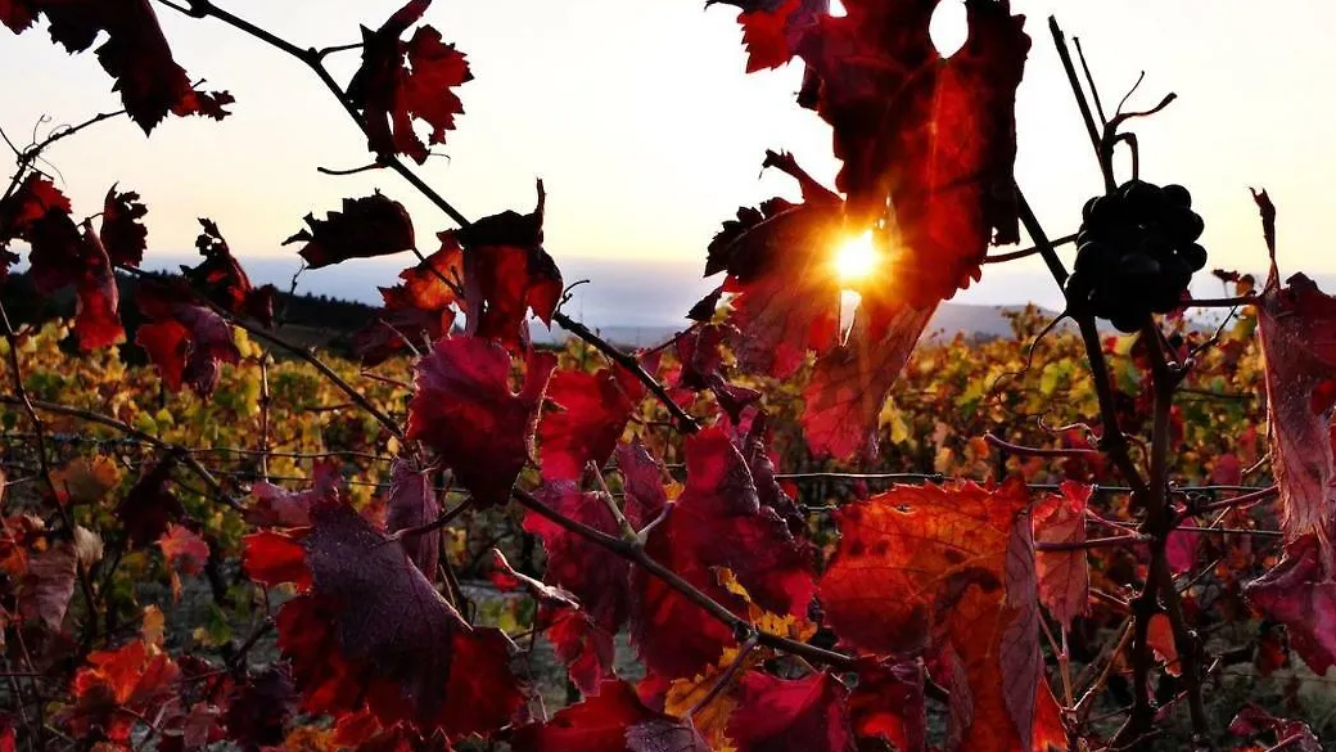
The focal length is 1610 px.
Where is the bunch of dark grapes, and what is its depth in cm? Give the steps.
Position in the image: (1136, 252)
Endpoints: (1097, 316), (1176, 185)
Size in pixels = √((1176 − 1097)² + (316 − 185)²) = 153 px
Real size ≈ 5.9 cm
Depth = focal length × real size ÷ size in pixels = 1610 × 5.9 ÷ 153 = 62.1 cm
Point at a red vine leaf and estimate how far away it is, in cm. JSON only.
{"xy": [921, 112], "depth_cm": 59.2}
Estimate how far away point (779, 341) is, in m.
0.699
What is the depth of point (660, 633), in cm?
74.2
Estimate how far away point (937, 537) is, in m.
0.654
